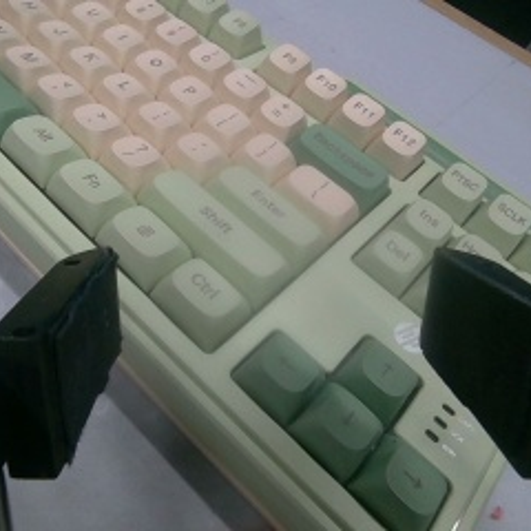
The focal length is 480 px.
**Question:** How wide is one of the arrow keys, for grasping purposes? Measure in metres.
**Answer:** It's about 0.016 meters across.

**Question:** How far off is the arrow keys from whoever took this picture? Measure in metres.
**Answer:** It's about 0.115 meters away.

